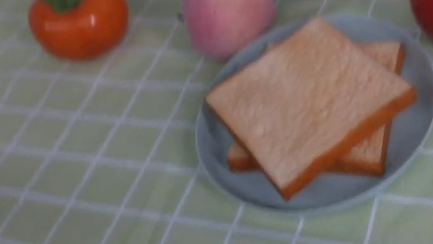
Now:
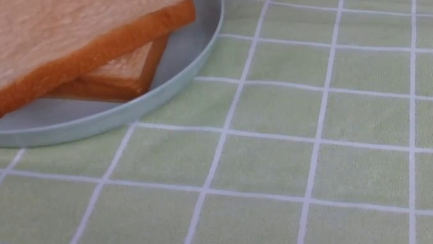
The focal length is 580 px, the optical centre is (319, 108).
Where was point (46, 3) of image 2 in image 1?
[304, 99]
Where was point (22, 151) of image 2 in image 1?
[303, 219]
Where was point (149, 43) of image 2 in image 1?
[383, 126]
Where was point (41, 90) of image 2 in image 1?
[313, 177]
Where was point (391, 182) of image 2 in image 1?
out of view
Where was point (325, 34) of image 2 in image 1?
out of view
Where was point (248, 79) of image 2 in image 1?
out of view
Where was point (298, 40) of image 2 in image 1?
out of view
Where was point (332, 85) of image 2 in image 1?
out of view
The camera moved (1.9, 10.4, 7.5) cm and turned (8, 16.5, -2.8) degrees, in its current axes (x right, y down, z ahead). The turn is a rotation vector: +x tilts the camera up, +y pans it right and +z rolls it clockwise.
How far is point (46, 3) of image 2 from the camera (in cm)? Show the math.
Match in image 1: (304, 99)
Lens distortion: small
Corrected for the turn = (304, 99) rotated by (-8, -16.5, 2.8) degrees = (128, 177)
Disparity in y = 177 - 3 = 174 px
Pixels from centre = 177 - 108 = 69 px
Depth = (focal length * move down - pixels from centre * move ahead) / disparity = (580 * 10.4 - 69 * 7.5) / 174 = (6032 - 517.5) / 174 = 5514.5 / 174 = 31.7 cm
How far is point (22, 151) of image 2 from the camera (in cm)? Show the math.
Match in image 1: (303, 219)
Lens distortion: small
Corrected for the turn = (303, 219) rotated by (-8, -16.5, 2.8) degrees = (117, 310)
Disparity in y = 310 - 151 = 159 px
Pixels from centre = 310 - 108 = 202 px
Depth = (focal length * move down - pixels from centre * move ahead) / disparity = (580 * 10.4 - 202 * 7.5) / 159 = (6032 - 1515) / 159 = 4517 / 159 = 28.4 cm
